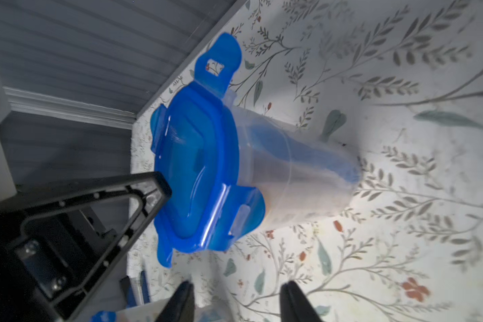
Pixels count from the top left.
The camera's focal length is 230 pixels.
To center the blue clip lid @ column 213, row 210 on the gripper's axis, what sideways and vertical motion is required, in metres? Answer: left: 0.013 m, up: 0.026 m
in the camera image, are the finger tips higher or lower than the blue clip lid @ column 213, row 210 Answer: lower
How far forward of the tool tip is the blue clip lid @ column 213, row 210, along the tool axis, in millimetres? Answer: ~19 mm
